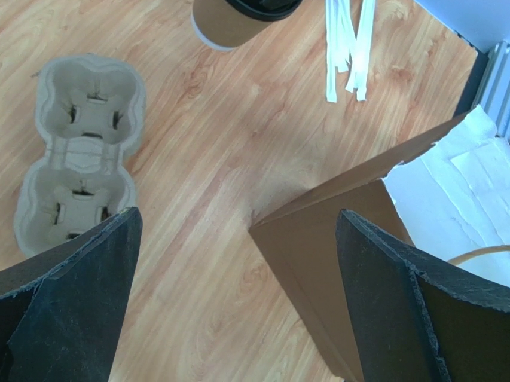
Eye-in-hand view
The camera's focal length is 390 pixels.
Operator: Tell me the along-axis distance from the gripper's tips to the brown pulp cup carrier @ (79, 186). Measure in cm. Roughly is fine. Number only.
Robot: 16
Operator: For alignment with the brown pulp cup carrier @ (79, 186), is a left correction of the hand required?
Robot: yes
